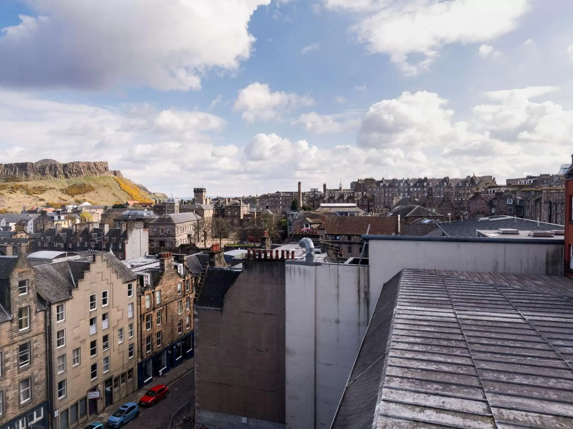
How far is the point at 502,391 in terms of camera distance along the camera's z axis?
19.2ft

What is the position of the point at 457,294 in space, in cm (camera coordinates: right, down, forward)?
(552, 261, 1174)

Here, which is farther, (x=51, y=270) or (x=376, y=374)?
(x=51, y=270)

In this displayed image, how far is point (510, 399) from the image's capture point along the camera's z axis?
564 centimetres

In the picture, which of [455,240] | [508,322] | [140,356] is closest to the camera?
[508,322]

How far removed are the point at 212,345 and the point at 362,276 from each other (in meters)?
9.41

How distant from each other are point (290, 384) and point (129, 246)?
149 ft

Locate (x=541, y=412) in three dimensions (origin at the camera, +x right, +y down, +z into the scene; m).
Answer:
(3.70, 2.88, 5.29)

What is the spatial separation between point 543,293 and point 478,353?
6601mm

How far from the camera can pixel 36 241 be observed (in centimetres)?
6722

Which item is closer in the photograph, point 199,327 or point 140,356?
point 199,327

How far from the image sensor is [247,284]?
1944cm

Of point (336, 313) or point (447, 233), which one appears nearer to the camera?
point (336, 313)

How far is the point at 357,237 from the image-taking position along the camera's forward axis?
50.5m

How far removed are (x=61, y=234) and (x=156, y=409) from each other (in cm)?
5279

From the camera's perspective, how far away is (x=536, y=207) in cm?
6306

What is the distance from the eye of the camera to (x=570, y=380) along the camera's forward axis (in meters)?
6.27

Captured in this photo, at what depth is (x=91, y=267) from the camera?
923 inches

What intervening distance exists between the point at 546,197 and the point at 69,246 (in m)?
80.2

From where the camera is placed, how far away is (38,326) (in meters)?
19.8

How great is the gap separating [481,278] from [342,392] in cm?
845

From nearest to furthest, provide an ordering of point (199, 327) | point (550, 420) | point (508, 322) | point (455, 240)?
point (550, 420), point (508, 322), point (455, 240), point (199, 327)

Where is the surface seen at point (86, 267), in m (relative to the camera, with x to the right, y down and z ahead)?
(-13.28, 3.54, 23.33)
